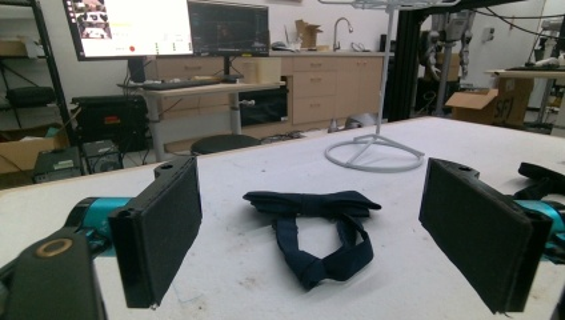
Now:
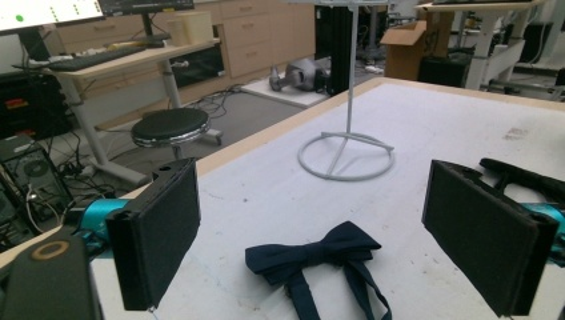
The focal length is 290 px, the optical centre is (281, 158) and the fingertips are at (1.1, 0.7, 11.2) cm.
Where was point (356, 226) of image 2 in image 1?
[360, 194]
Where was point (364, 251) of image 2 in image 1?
[361, 208]
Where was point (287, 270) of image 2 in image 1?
[278, 205]
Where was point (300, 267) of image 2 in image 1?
[293, 211]
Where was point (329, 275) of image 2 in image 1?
[322, 225]
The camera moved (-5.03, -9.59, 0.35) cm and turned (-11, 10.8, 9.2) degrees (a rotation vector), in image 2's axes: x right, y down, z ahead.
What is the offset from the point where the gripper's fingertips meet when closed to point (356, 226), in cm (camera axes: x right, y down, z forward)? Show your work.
Match in image 1: (360, 194)
Lens distortion: small
Corrected for the turn = (360, 194) rotated by (11, -10.8, -9.2) degrees = (304, 130)
Parallax in y = 130 - 226 = -96 px
Pixels from centre = 130 - 158 = -28 px
Depth = (focal length · move down - pixels from centre · move ahead) / parallax = (290 · (-9.59) - (-28) · 0.35) / (-96) = (-2781.1 - (-9.8)) / (-96) = -2771.3 / (-96) = 28.9 cm
Right of the camera = (x - centre x) · depth / focal length = (356 - 281) · 28.9 / 290 = 7.5 cm
Down from the camera = (y - centre y) · depth / focal length = (226 - 158) · 28.9 / 290 = 6.8 cm
From the fingertips = (right, down, depth) - fingertips = (7.5, 6.8, 28.9) - (1.1, 0.7, 11.2) = (6.4, 6.1, 17.7) cm
Would closing now pinch that exact spot? no
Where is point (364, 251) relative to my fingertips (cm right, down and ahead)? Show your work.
Match in image 1: (361, 208)
Lens distortion: small
Corrected for the turn = (361, 208) rotated by (11, -10.8, -9.2) degrees = (306, 143)
Parallax in y = 143 - 251 = -108 px
Pixels from centre = 143 - 158 = -15 px
Depth = (focal length · move down - pixels from centre · move ahead) / parallax = (290 · (-9.59) - (-15) · 0.35) / (-108) = (-2781.1 - (-5.25)) / (-108) = -2775.85 / (-108) = 25.7 cm
Right of the camera = (x - centre x) · depth / focal length = (364 - 281) · 25.7 / 290 = 7.4 cm
Down from the camera = (y - centre y) · depth / focal length = (251 - 158) · 25.7 / 290 = 8.2 cm
From the fingertips = (right, down, depth) - fingertips = (7.4, 8.2, 25.7) - (1.1, 0.7, 11.2) = (6.3, 7.5, 14.5) cm
Would closing now pinch that exact spot? no
